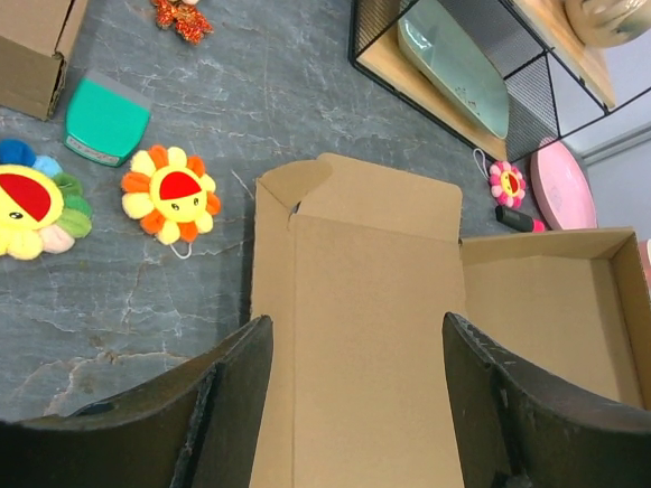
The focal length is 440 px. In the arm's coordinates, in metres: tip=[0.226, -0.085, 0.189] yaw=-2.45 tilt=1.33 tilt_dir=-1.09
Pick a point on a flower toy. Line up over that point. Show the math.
Flower toy: pixel (43, 209)
Where the gripper would land: (174, 379)
Offset right in the image ≈ -0.090 m
Offset up in the image ≈ 0.084 m
Image right, in the arm's axes = (cos(yaw), sin(yaw)) = (cos(-2.45), sin(-2.45)) = (-0.770, -0.638)
Image up, in the arm's axes = (-sin(yaw), cos(yaw)) = (0.638, -0.770)
Move = offset right × image right + offset up × image up = -0.090 × (-0.770, -0.638) + 0.084 × (0.638, -0.770) = (0.123, -0.007) m
New position = tip + move = (0.226, -0.085) + (0.123, -0.007) = (0.349, -0.092) m
Length of the move = √(0.123² + (-0.007)²) = 0.123 m
Already lined up (within 0.02 m)? 0.123 ≥ 0.02, so no
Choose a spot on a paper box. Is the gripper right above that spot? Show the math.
Paper box: pixel (361, 269)
Where the gripper would land: (174, 379)
Offset right in the image ≈ 0.148 m
Offset up in the image ≈ 0.110 m
Image right, in the arm's axes = (cos(yaw), sin(yaw)) = (cos(-2.45), sin(-2.45)) = (-0.770, -0.638)
Image up, in the arm's axes = (-sin(yaw), cos(yaw)) = (0.638, -0.770)
Move = offset right × image right + offset up × image up = 0.148 × (-0.770, -0.638) + 0.110 × (0.638, -0.770) = (-0.044, -0.179) m
New position = tip + move = (0.226, -0.085) + (-0.044, -0.179) = (0.182, -0.264) m
Length of the move = √((-0.044)² + (-0.179)²) = 0.184 m
Lined up (within 0.02 m)? 0.184 ≥ 0.02, so no
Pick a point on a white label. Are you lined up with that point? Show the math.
White label: pixel (102, 157)
Where the gripper would land: (174, 379)
Offset right in the image ≈ -0.069 m
Offset up in the image ≈ 0.131 m
Image right, in the arm's axes = (cos(yaw), sin(yaw)) = (cos(-2.45), sin(-2.45)) = (-0.770, -0.638)
Image up, in the arm's axes = (-sin(yaw), cos(yaw)) = (0.638, -0.770)
Move = offset right × image right + offset up × image up = -0.069 × (-0.770, -0.638) + 0.131 × (0.638, -0.770) = (0.137, -0.057) m
New position = tip + move = (0.226, -0.085) + (0.137, -0.057) = (0.363, -0.142) m
Length of the move = √(0.137² + (-0.057)²) = 0.148 m
Lined up (within 0.02 m)? 0.148 ≥ 0.02, so no
